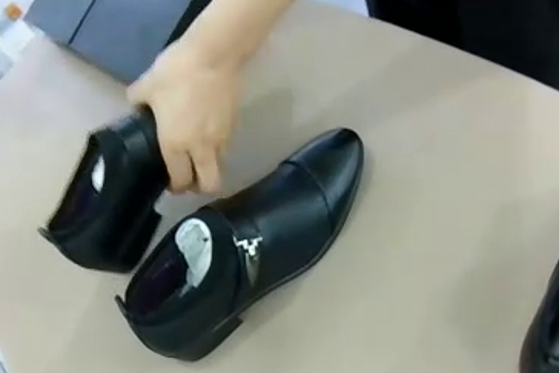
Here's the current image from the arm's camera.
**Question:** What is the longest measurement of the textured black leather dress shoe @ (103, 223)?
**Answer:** That's around 0.143 m.

